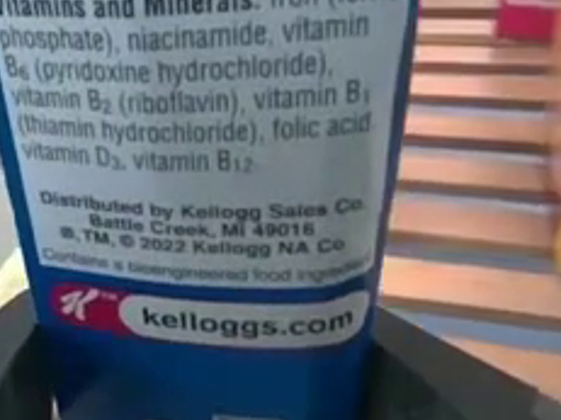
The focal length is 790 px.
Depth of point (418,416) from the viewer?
8 centimeters or so.

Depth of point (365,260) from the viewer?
8 centimeters or so.

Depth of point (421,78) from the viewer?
30 centimeters or so.

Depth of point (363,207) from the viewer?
8 centimeters or so.

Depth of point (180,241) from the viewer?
8 centimeters or so.

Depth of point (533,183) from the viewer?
24 centimeters or so.

